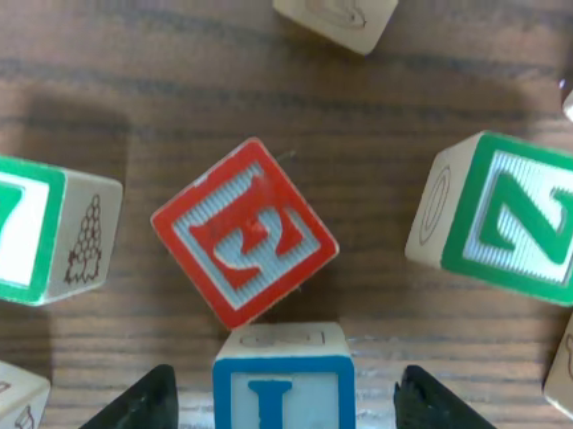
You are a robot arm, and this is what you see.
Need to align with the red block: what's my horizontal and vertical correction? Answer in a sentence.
Adjust 0.007 m left and 0.035 m up.

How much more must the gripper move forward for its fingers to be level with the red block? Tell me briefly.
The red block: 0.009 m.

